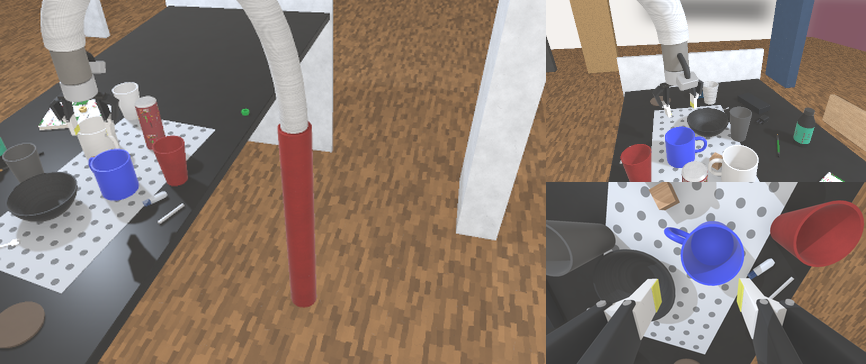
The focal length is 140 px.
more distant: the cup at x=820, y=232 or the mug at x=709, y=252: the mug
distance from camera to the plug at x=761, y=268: 266 mm
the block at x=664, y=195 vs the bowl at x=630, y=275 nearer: the block
